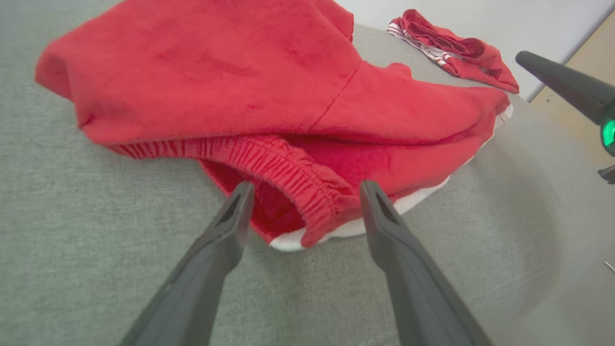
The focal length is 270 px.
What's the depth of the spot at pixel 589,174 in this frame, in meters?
roughly 0.345 m

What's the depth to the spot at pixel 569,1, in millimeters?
roughly 866 mm

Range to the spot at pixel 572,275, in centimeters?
roughly 21.6 cm

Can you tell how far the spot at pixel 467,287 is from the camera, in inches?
roughly 6.8 in

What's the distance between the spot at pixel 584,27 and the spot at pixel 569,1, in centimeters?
roughly 22.7 cm

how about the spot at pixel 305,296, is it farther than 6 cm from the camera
yes

